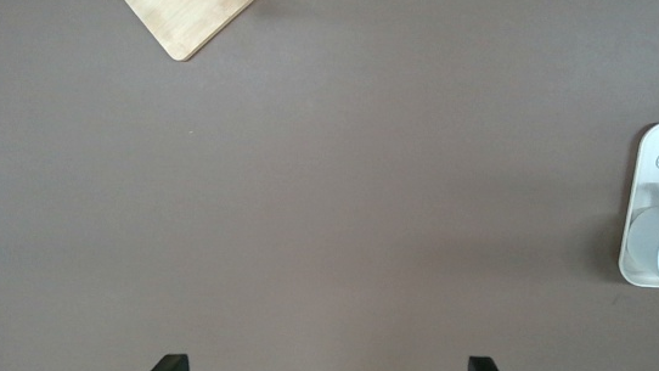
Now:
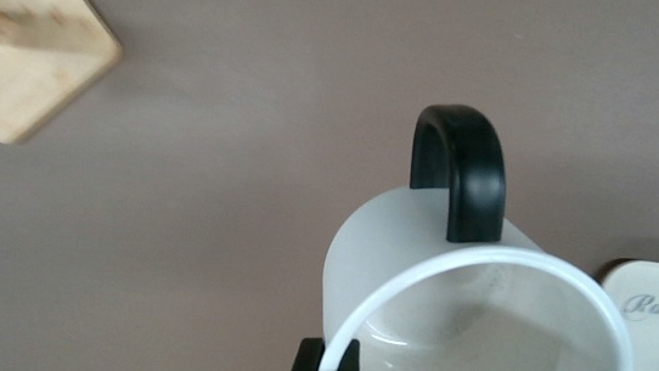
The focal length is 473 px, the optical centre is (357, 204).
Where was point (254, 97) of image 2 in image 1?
[374, 13]
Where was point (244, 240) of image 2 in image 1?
[368, 126]
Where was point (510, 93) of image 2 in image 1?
out of view
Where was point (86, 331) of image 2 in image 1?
[242, 209]
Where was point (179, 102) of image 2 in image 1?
[315, 20]
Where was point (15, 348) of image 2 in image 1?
[184, 227]
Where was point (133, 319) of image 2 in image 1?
[279, 196]
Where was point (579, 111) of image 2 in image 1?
[621, 10]
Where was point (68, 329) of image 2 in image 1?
[227, 208]
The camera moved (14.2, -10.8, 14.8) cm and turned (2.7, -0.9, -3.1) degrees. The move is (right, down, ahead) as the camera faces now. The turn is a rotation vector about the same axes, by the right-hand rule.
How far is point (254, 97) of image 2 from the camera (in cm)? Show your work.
Match in image 1: (374, 13)
Lens distortion: small
With the camera's turn undone = (374, 13) rotated by (-2.7, 0.9, 3.1) degrees = (391, 40)
Parallax in x = 391 - 254 = 137 px
Pixels from centre = 391 - 357 = 34 px
Depth = (focal length × move right - pixels from centre × move ahead) / parallax = (473 × 14.2 - 34 × 14.8) / 137 = (6716.6 - 503.2) / 137 = 6213.4 / 137 = 45.4 cm
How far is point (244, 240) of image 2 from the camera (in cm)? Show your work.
Match in image 1: (368, 126)
Lens distortion: small
With the camera's turn undone = (368, 126) rotated by (-2.7, 0.9, 3.1) degrees = (379, 150)
Parallax in x = 379 - 244 = 135 px
Pixels from centre = 379 - 357 = 22 px
Depth = (focal length × move right - pixels from centre × move ahead) / parallax = (473 × 14.2 - 22 × 14.8) / 135 = (6716.6 - 325.6) / 135 = 6391 / 135 = 47.3 cm
